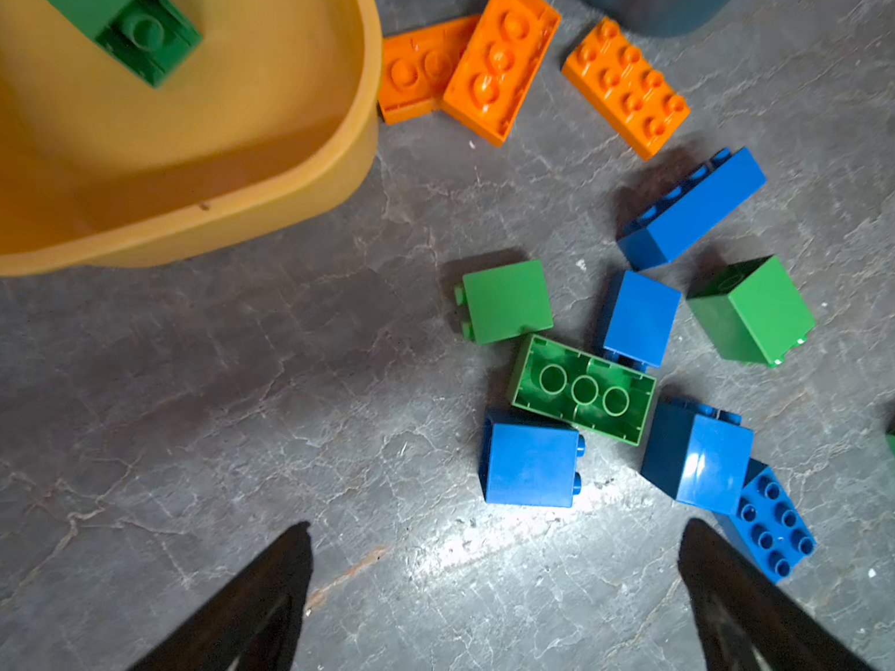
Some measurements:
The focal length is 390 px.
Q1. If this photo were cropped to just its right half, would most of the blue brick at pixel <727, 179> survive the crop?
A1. yes

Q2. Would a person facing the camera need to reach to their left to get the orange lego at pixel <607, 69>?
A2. yes

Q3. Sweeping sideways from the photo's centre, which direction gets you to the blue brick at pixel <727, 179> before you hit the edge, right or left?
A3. right

